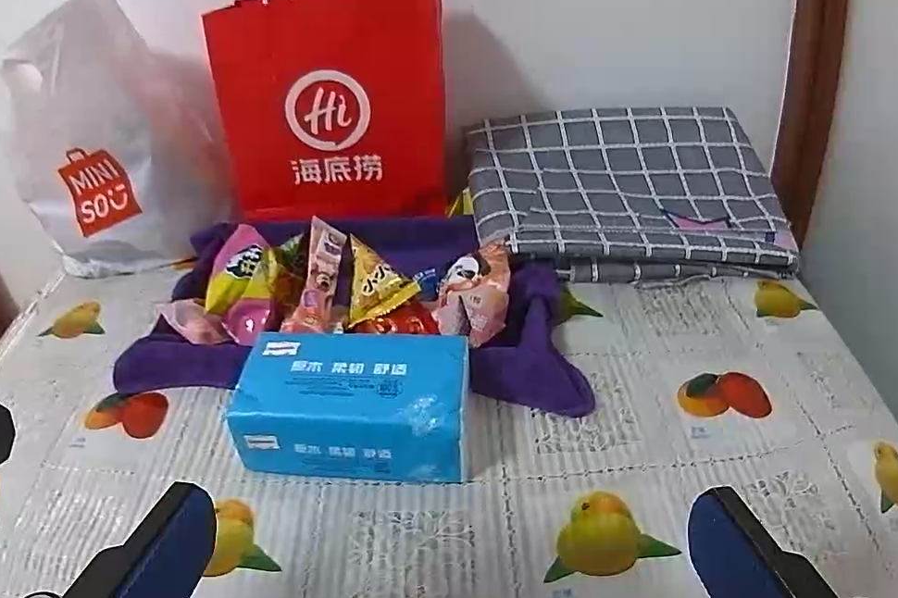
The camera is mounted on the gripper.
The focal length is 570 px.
Suppose the grey checked cloth at <604, 191> gets the label 'larger item' and the blue box at <372, 408> gets 'smaller item'. Is that labeling mistaken?
No
If a curtain were drawn across the photo starting from the right edge, would the grey checked cloth at <604, 191> be hidden before the centre is?
Yes
For a product photo, which of the blue box at <372, 408> or the grey checked cloth at <604, 191> would need the bigger light tent?
The grey checked cloth
